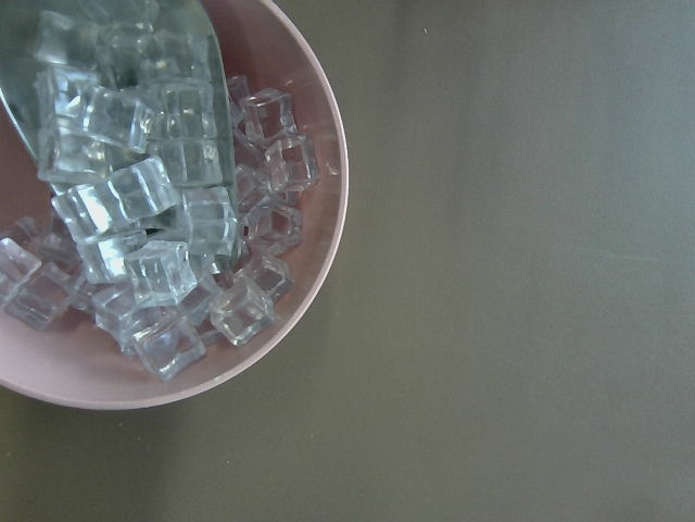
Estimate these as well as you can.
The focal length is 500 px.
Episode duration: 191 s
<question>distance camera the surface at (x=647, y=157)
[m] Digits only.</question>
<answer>0.331</answer>
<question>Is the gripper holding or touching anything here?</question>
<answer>No gripper visible in the frame</answer>
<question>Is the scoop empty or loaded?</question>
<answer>Loaded with clear cubes</answer>
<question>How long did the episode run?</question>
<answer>191 s</answer>
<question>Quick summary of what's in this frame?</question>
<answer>A pink round container of clear ice-like cubes with a scoop in it sits on a plain grey-brown surface.</answer>
